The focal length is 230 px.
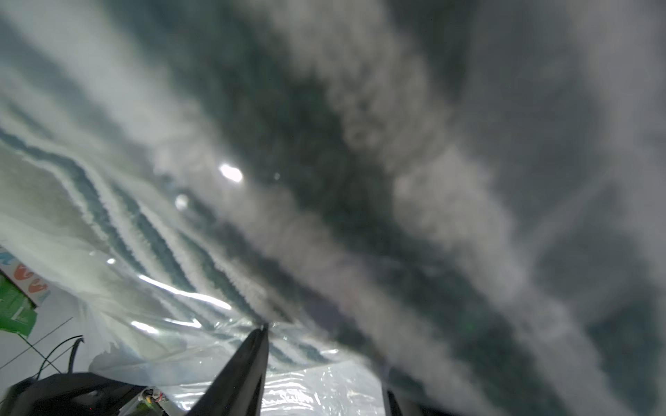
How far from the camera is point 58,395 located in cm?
18.6

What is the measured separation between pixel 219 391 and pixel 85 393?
250mm

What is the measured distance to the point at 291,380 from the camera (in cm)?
14.0

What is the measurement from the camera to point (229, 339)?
0.12m

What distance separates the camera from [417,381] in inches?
2.57

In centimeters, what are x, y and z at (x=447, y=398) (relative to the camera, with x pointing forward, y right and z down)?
(8.5, 4.5, 6.5)

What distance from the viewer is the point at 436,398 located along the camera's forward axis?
85mm

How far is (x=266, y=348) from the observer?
90 mm

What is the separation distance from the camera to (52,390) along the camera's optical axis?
18.5cm

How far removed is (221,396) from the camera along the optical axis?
0.06m

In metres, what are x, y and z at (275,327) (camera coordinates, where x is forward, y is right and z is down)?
(0.109, -0.023, 0.052)

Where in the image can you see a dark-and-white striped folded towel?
(360, 161)
